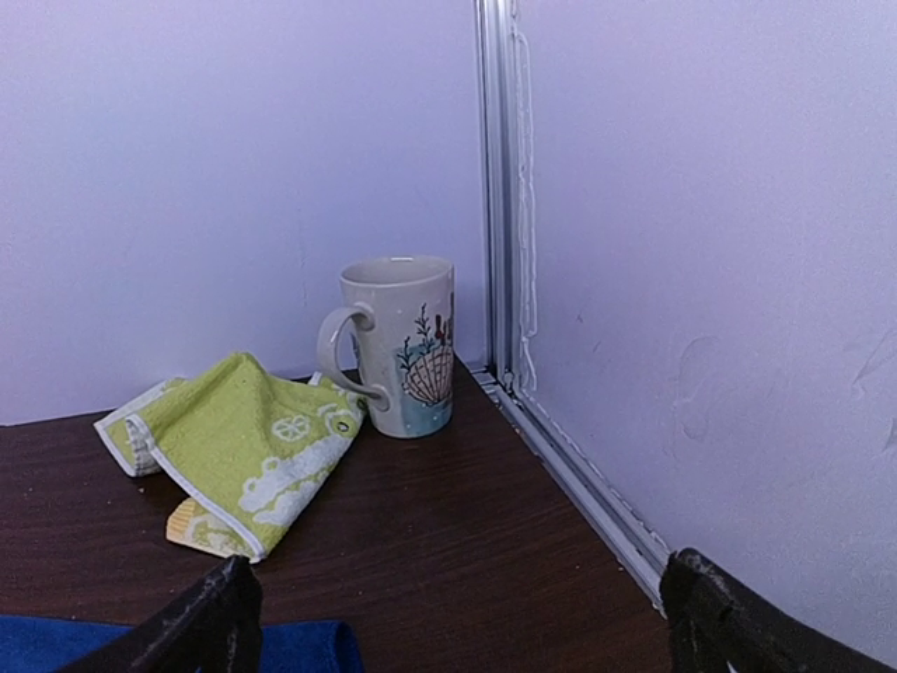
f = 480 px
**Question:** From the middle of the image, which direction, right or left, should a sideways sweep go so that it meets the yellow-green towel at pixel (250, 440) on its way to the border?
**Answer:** Left

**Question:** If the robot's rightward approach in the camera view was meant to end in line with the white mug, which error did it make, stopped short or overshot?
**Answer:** Overshot

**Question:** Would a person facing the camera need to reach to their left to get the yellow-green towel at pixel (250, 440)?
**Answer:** No

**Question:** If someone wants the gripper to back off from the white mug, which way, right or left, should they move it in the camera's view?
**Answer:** Right

